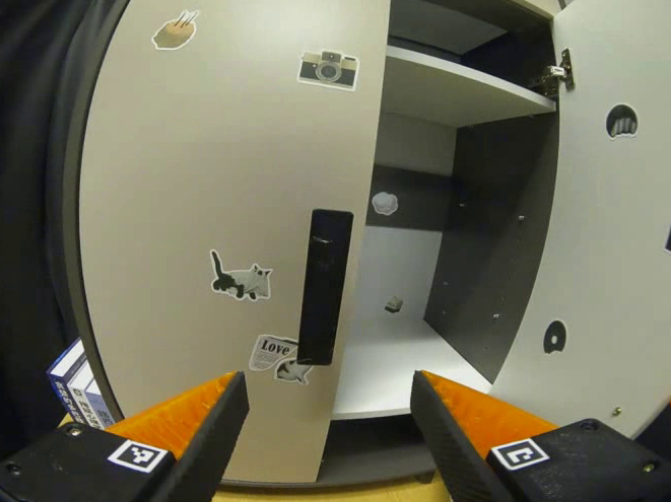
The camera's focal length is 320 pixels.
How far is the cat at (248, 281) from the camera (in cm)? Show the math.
Physical span ≈ 4.7 cm
Opposite edges: (214, 270), (269, 289)
Span in pixels = √((269 − 214)² + (289 − 270)²) = 58 px
Depth = focal length × physical span ÷ span in pixels = 320 × 4.7 ÷ 58 = 25.9 cm
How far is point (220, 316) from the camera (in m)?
0.255
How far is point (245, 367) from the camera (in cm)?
27.1
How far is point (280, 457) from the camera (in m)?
0.314
